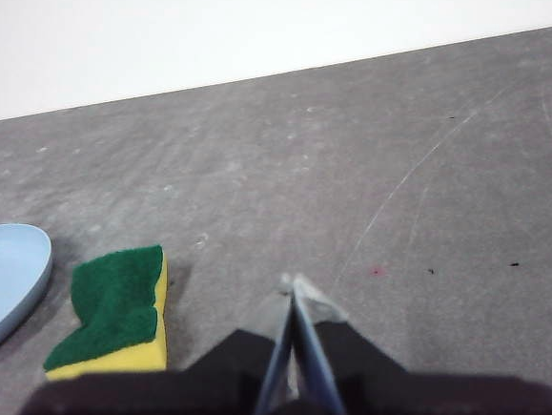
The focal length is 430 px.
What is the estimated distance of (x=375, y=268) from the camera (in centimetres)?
30.5

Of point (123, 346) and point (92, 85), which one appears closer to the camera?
point (123, 346)

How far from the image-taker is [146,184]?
1.652 ft

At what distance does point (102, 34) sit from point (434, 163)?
2.105 ft

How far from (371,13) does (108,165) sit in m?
0.468

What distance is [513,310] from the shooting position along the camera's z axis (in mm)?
251

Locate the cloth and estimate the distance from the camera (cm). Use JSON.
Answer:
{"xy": [117, 308], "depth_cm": 28.4}

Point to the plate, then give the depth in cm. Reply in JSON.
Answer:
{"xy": [10, 275], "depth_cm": 39.1}

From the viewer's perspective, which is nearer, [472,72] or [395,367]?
[395,367]

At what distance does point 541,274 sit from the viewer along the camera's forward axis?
0.878 ft

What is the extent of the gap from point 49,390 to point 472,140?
43.9cm

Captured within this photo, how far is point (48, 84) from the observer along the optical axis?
839 mm

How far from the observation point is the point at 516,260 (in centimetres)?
28.2

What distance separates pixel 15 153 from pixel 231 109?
35.0 cm

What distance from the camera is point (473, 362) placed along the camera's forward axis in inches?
9.08

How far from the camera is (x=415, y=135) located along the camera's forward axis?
45.6 cm

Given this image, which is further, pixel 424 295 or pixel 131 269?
pixel 131 269

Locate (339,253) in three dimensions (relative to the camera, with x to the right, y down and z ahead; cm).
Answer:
(4.9, 3.5, 32.8)

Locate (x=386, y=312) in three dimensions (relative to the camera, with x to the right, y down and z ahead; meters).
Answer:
(0.070, 0.067, 0.271)
